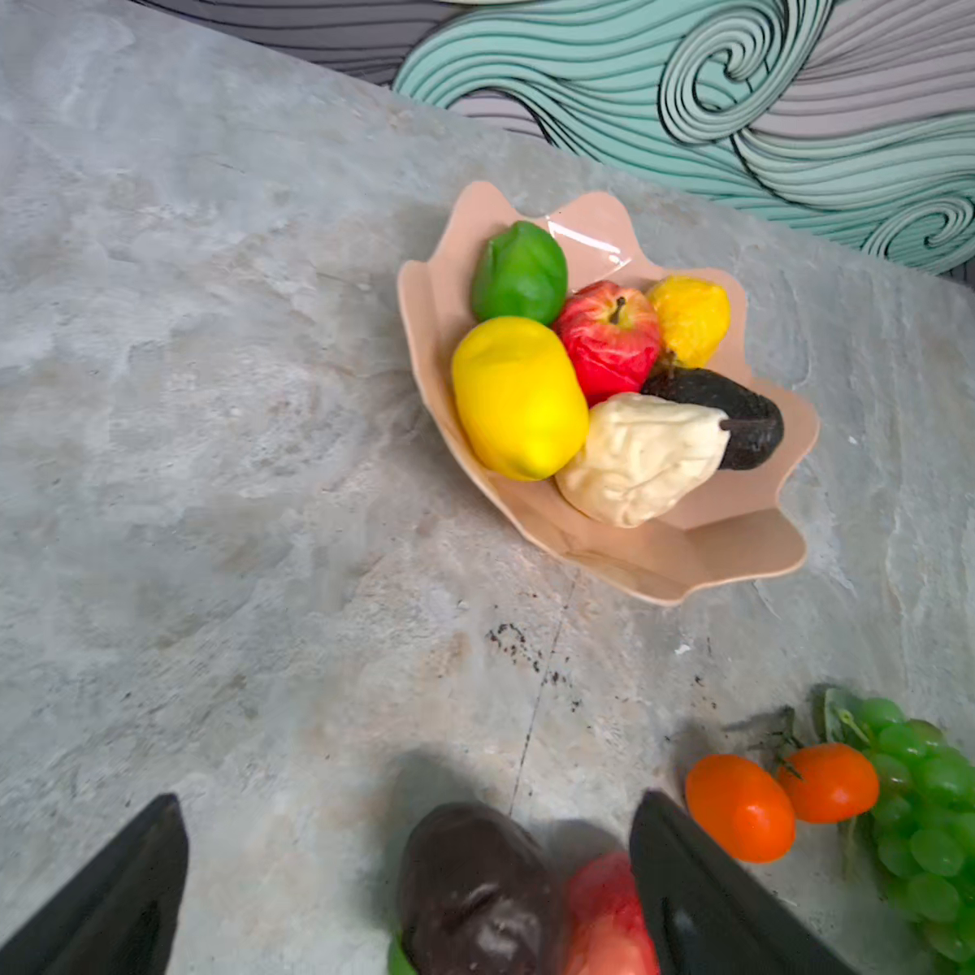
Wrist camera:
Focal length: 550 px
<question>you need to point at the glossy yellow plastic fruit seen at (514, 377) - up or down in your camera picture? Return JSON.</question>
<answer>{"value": "up"}</answer>
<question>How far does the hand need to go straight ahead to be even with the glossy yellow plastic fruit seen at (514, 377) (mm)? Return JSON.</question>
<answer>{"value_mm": 185}</answer>
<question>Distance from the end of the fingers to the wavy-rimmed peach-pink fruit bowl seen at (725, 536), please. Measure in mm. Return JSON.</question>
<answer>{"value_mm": 266}</answer>
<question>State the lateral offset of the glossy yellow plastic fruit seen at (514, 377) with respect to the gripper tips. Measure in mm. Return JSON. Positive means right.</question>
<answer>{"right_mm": 51}</answer>
